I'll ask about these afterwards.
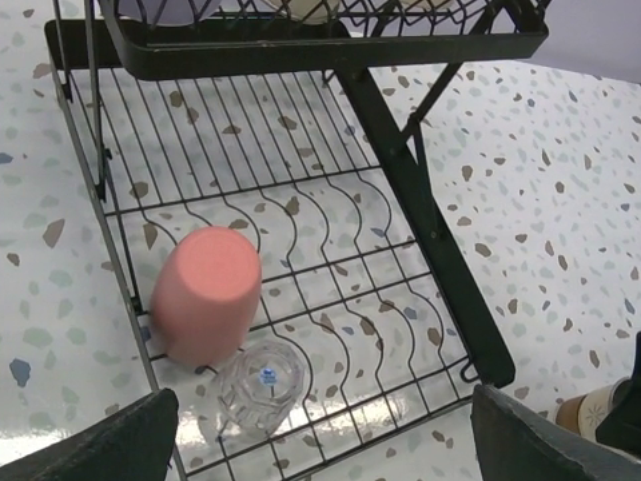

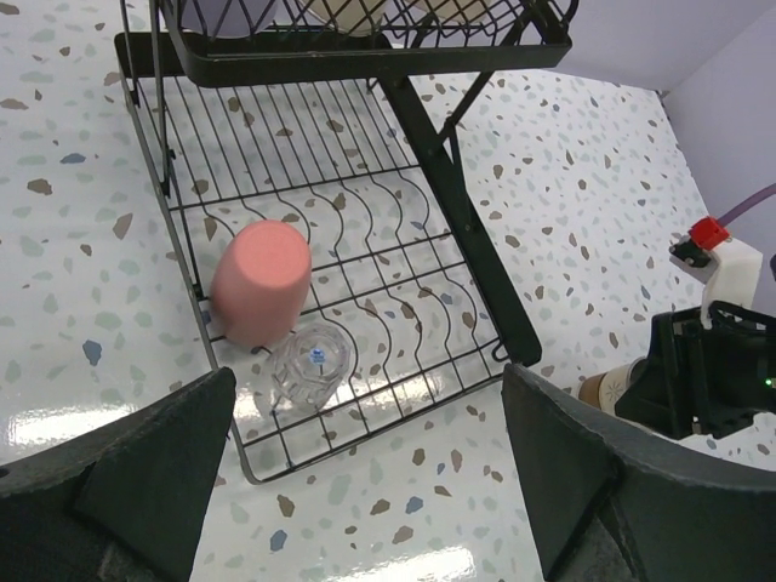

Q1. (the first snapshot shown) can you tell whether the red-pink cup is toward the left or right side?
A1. left

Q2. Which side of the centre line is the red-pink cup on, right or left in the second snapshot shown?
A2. left

